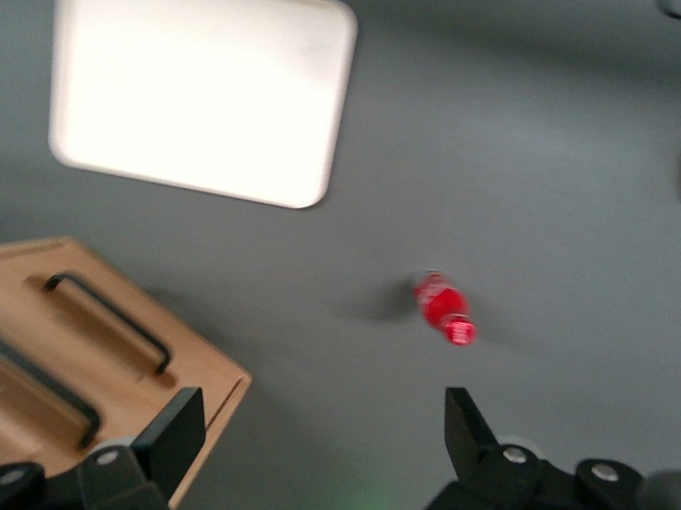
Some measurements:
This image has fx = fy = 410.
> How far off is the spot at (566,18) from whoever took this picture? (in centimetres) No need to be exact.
~53 centimetres
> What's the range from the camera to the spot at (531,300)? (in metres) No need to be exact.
~0.60 metres
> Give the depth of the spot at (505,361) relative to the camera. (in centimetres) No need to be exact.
~61 centimetres
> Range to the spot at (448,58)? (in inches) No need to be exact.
~21 inches
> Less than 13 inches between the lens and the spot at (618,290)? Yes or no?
No
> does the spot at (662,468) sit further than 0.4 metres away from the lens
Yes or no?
Yes
